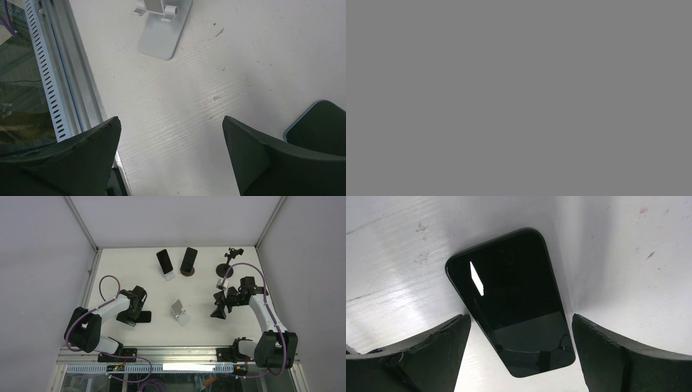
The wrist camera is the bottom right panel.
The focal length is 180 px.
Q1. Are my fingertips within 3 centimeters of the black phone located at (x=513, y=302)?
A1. yes

